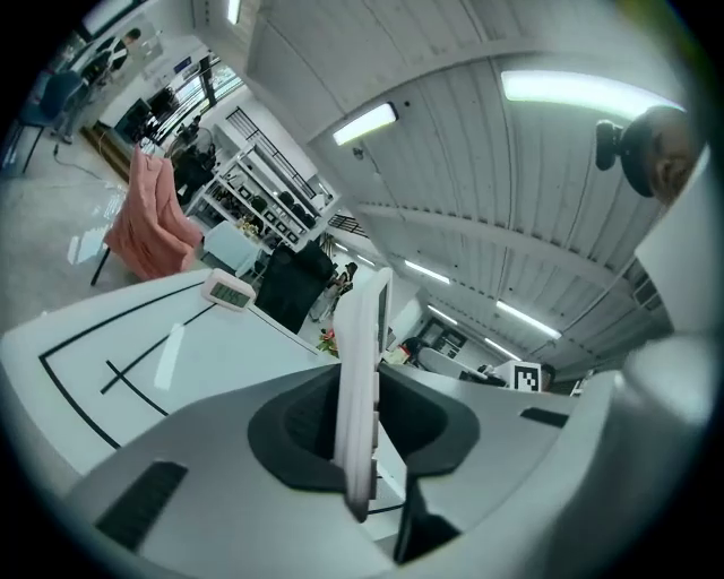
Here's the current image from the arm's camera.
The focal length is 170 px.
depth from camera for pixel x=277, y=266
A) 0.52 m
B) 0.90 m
B
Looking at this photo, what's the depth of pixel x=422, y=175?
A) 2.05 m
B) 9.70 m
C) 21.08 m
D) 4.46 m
A
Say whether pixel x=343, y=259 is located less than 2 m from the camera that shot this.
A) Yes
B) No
B
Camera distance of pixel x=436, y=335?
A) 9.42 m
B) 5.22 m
B
